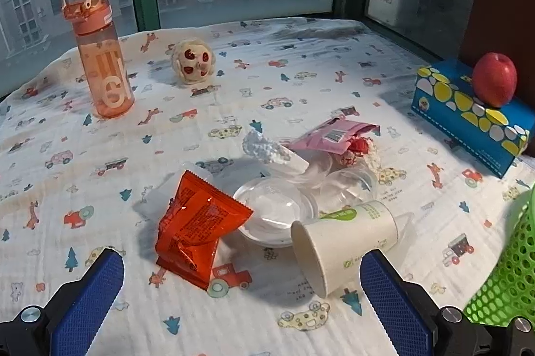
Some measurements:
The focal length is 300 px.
- From the camera's point of view, is the pink wrapper near column 329, row 138 or the small round toy farther away? Answer in a sentence.
- Between the pink wrapper near column 329, row 138 and the small round toy, the one that lies farther from the camera is the small round toy.
- What's the minimum gripper opening that fits around the small round toy? Answer in a sentence.
- A grasp on the small round toy requires a jaw opening of about 7.5cm.
- Which is at a greater distance from the camera, the tipped paper cup or the blue box? Answer in a sentence.
- Out of the tipped paper cup and the blue box, the one further from the camera is the blue box.
- what depth is the orange snack wrapper near column 200, row 228 at
Answer in a sentence.
- The orange snack wrapper near column 200, row 228 lies at roughly 27.4cm from the camera.
